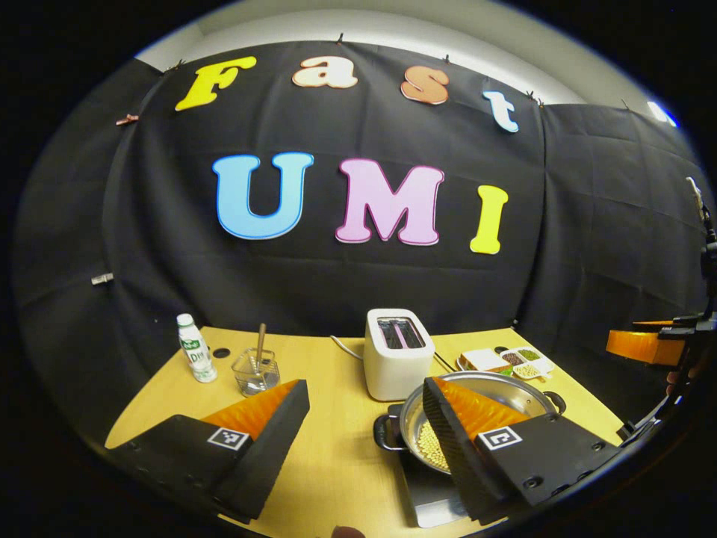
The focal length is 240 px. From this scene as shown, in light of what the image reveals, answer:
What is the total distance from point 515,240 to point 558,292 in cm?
34.7

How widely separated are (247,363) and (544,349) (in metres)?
1.205

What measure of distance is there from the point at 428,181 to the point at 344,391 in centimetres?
75.5

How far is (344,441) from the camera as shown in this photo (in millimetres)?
348

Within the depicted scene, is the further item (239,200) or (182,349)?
(239,200)

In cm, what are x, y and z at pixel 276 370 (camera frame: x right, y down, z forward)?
(-19.1, 26.2, 48.9)

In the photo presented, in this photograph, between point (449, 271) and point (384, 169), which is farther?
point (449, 271)

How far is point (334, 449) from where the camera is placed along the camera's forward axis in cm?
32.4

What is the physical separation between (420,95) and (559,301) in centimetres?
112.6

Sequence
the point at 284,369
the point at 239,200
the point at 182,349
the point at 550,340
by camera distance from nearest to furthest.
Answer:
1. the point at 182,349
2. the point at 284,369
3. the point at 239,200
4. the point at 550,340

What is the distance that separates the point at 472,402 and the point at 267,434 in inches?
4.10

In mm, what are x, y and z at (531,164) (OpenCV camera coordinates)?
(755, -535, 766)

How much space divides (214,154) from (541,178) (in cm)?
132.9

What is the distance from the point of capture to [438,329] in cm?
96.7

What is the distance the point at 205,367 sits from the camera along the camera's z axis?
1.433ft

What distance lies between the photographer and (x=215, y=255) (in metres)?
0.720

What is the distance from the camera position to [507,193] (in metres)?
0.799

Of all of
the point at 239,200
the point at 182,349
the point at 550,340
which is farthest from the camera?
the point at 550,340

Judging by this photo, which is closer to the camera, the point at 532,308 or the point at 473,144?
the point at 473,144

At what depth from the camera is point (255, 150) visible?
2.070 ft

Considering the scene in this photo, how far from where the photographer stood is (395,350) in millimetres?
429

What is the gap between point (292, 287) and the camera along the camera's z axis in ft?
2.645

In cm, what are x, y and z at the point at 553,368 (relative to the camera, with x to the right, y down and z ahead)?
(52.0, 30.1, 43.4)
